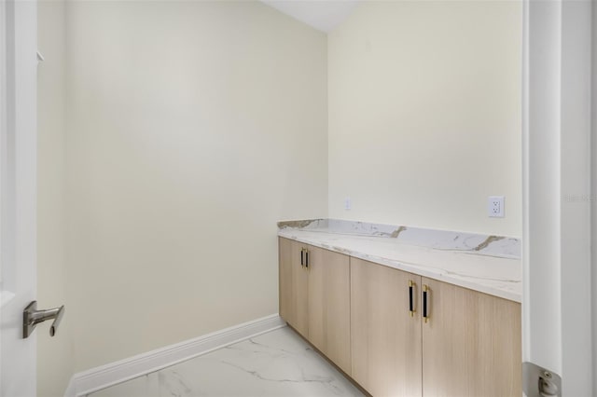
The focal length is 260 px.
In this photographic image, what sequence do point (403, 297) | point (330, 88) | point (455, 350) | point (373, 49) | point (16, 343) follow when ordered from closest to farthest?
point (16, 343)
point (455, 350)
point (403, 297)
point (373, 49)
point (330, 88)

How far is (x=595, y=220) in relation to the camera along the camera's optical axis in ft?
1.06

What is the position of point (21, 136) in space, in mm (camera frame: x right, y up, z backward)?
(-577, 129, -536)

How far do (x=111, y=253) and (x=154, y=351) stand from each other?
708 millimetres

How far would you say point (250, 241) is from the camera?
2.05 metres

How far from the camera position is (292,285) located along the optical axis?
6.59 feet

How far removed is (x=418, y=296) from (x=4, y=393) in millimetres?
1249

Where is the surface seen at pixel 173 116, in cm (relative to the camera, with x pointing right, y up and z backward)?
(-84, 56, -174)

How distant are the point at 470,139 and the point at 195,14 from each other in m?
1.99

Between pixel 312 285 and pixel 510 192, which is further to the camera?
pixel 312 285

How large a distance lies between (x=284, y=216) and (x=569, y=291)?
194cm

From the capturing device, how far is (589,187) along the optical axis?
33 cm

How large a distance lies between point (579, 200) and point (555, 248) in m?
0.07

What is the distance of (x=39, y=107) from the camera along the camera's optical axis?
1.08m

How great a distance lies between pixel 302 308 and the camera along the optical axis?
1.89m

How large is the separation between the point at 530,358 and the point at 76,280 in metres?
1.95

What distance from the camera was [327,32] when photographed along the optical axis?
2.45 m

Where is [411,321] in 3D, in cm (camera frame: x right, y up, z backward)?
(51, -56, -116)

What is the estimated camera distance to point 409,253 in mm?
1407

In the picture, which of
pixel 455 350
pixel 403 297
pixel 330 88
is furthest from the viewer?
pixel 330 88

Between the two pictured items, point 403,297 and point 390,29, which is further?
point 390,29

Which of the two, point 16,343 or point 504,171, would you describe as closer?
point 16,343

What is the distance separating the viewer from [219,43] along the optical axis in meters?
1.91
